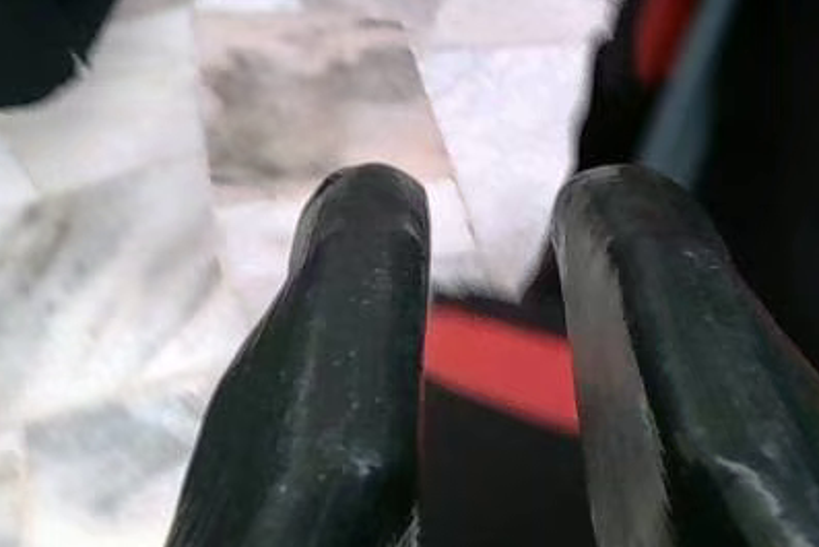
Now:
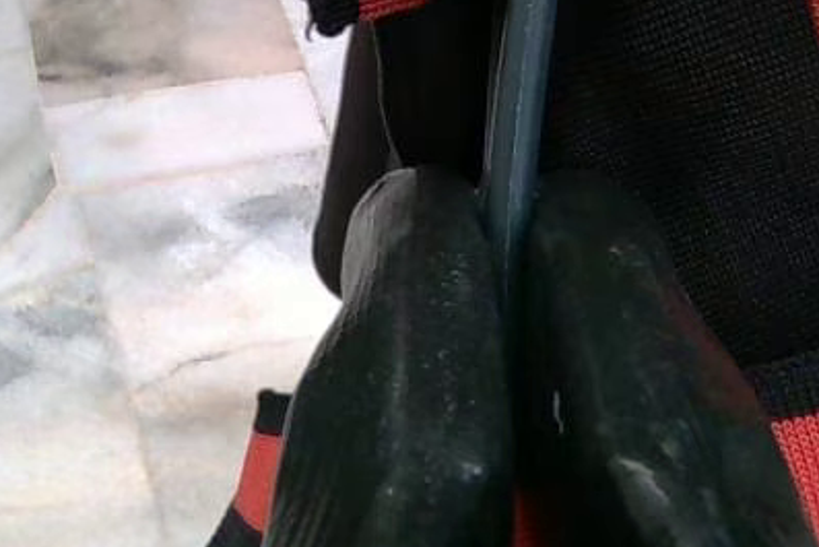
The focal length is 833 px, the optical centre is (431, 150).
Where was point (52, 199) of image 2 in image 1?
[217, 292]
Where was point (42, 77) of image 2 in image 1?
[214, 179]
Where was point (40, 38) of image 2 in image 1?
[214, 143]
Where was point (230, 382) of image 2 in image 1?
hidden
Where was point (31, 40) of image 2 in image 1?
[206, 144]
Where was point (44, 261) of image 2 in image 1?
[208, 350]
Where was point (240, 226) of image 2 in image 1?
hidden
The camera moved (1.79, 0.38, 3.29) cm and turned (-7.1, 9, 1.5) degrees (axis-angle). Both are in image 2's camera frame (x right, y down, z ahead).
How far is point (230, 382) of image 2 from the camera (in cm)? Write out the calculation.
Same point in image 1: hidden, so can't triangulate
Depth: about 85.4 cm
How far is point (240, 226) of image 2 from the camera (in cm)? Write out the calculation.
Same point in image 1: hidden, so can't triangulate
Depth: about 93.9 cm
